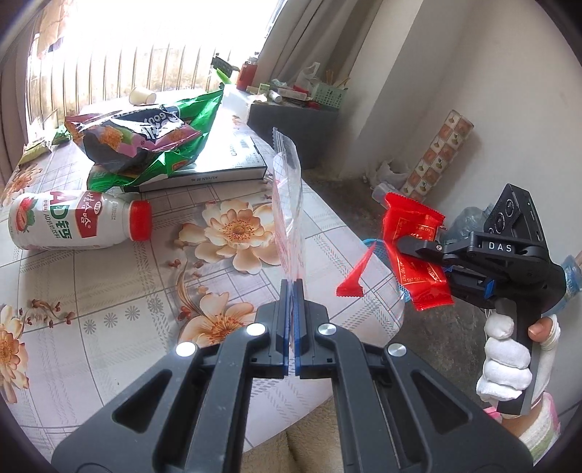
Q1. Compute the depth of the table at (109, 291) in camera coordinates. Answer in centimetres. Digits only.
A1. 15.3

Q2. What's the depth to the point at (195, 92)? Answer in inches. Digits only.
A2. 27.6

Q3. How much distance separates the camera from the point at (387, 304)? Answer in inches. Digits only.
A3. 9.5

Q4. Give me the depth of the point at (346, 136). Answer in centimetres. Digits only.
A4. 126.9

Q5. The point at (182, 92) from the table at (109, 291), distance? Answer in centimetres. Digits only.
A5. 81.8

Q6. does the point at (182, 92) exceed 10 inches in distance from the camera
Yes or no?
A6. yes

